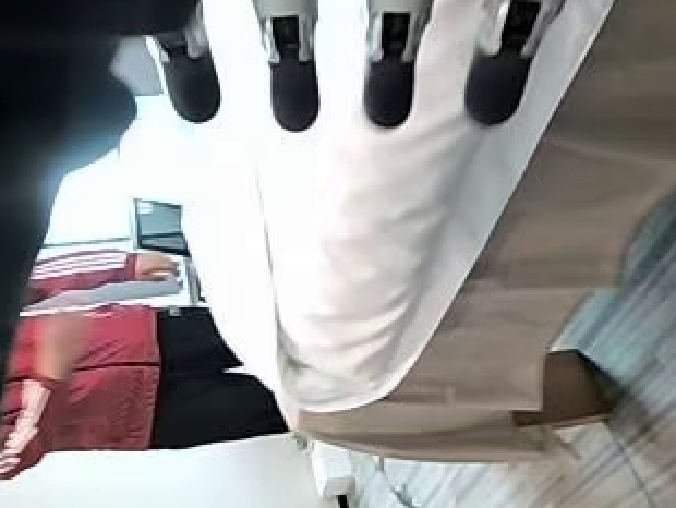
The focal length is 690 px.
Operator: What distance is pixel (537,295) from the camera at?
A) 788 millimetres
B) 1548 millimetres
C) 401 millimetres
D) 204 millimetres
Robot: A)
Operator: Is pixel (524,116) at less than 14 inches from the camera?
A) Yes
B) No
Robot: B)
